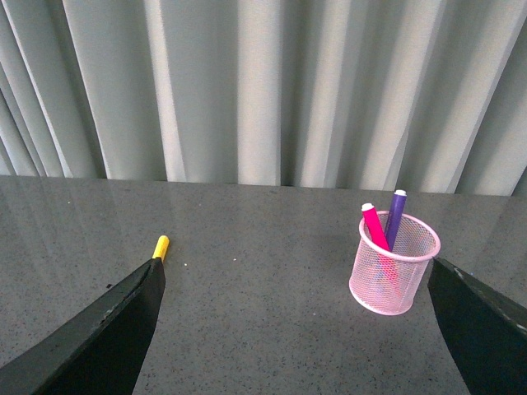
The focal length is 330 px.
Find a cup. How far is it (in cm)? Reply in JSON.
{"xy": [384, 279], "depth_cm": 36.9}
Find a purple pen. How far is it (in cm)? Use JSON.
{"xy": [399, 197], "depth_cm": 35.6}
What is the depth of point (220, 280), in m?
0.434
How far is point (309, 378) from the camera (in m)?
0.323
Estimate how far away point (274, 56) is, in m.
0.527
